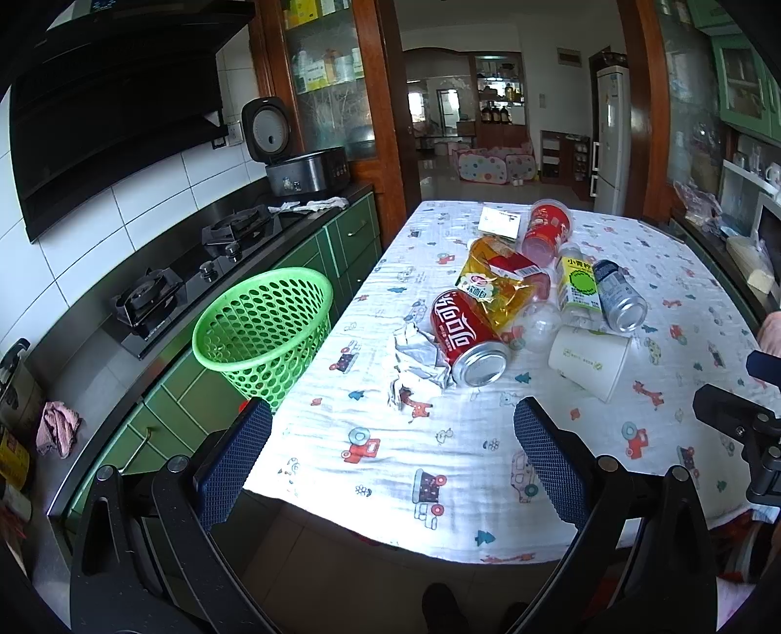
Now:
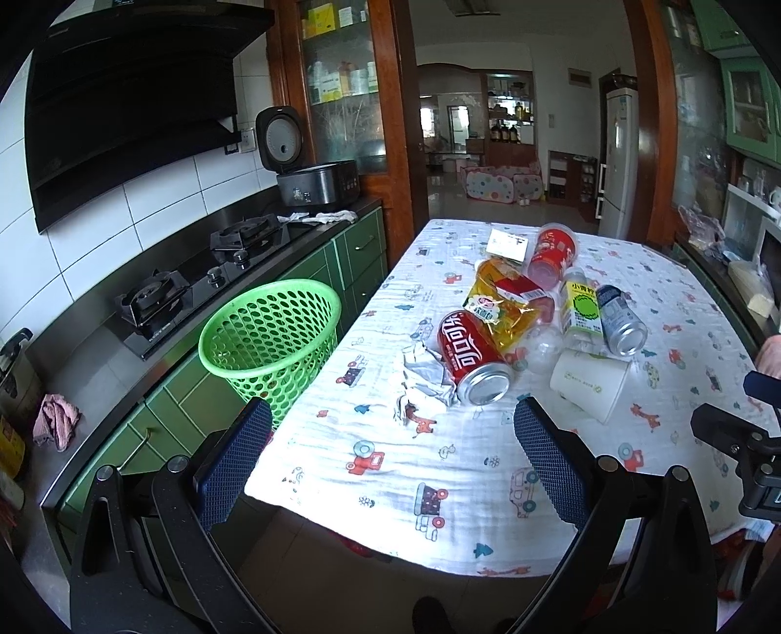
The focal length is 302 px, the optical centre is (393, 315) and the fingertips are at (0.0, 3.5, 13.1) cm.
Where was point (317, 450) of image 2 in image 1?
[311, 439]
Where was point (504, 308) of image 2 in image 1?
[498, 286]
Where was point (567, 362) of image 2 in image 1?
[565, 339]
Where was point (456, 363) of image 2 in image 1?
[450, 343]
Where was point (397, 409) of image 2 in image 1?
[391, 394]
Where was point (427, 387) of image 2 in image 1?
[421, 369]
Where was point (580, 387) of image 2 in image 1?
[580, 364]
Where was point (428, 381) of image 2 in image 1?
[421, 363]
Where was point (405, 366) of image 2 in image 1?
[397, 349]
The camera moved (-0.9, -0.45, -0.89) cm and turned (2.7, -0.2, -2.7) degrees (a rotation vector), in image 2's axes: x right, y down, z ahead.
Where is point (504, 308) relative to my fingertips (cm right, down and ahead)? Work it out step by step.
Match in image 1: (498, 286)
Lens distortion: small
Without the rotation = (498, 286) rotated by (-2.7, 0.2, 2.7) degrees = (500, 305)
Shift in x = 500 - 504 = -4 px, too small to triangulate
Depth by eye ≈ 34.4 cm
Right of the camera ≈ 13.4 cm
Down from the camera ≈ -0.7 cm
Offset = (right, down, depth) - fingertips = (13.4, -0.7, 34.4) - (0.0, 3.5, 13.1) = (13.4, -4.2, 21.3) cm
Is that point where the fingertips would close? no
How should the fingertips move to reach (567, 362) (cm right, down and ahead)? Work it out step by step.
Match in image 1: (565, 339)
Lens distortion: too large to triangulate
Depth by eye ≈ 28.6 cm
Right of the camera ≈ 18.9 cm
Down from the camera ≈ 5.1 cm
Offset = (right, down, depth) - fingertips = (18.9, 5.1, 28.6) - (0.0, 3.5, 13.1) = (18.9, 1.6, 15.5) cm
Is that point where the fingertips would close? no
